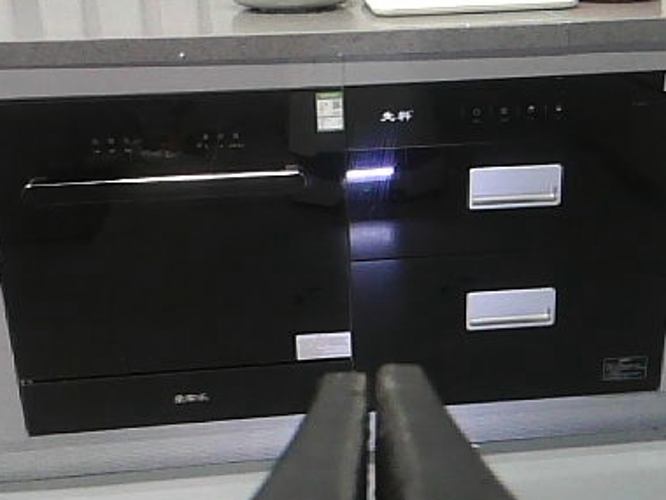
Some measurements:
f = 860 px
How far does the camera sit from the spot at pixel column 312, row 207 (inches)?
58.7
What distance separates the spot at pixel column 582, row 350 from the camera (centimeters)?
165.3
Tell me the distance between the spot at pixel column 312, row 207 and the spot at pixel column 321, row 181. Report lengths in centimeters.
5.0
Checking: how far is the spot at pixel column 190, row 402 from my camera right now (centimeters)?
163.0
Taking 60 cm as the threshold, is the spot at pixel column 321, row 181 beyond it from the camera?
Yes.
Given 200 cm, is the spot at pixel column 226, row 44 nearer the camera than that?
Yes.
